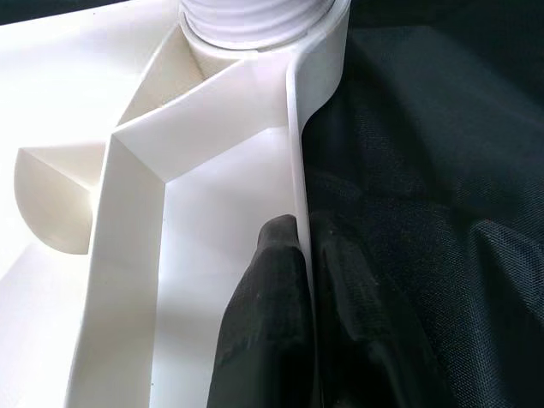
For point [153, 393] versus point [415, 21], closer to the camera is point [153, 393].
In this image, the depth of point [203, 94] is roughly 126 mm.
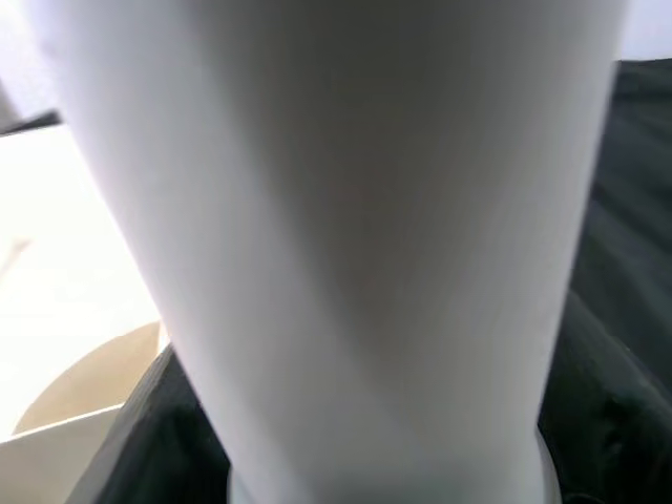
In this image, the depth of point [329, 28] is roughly 38 mm.
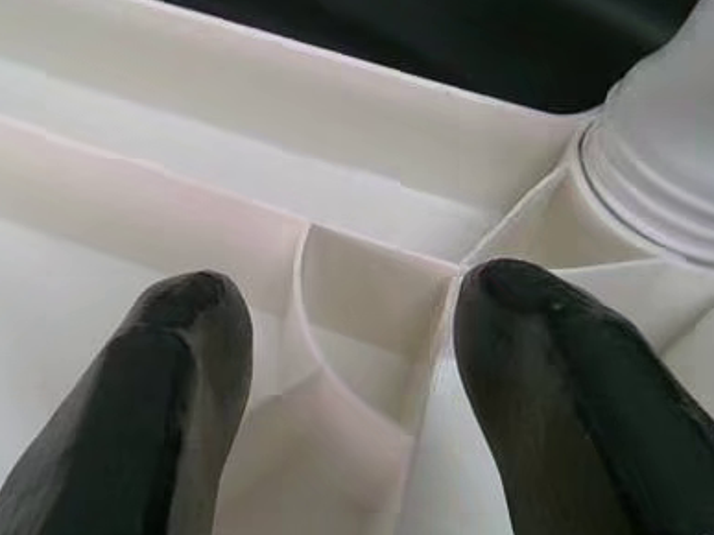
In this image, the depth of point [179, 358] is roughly 72 mm.
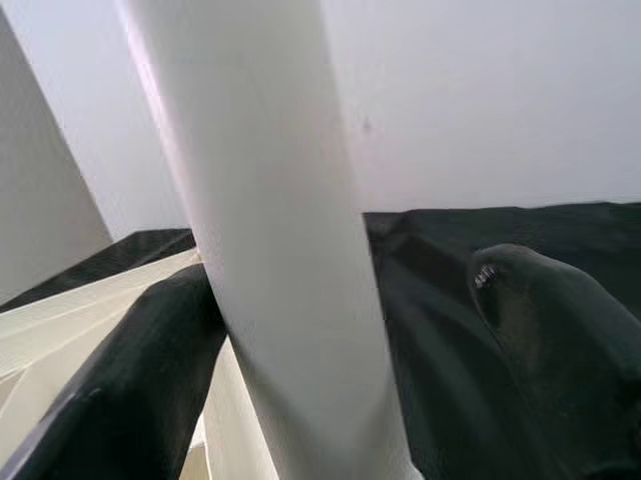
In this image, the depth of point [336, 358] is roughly 76 mm.
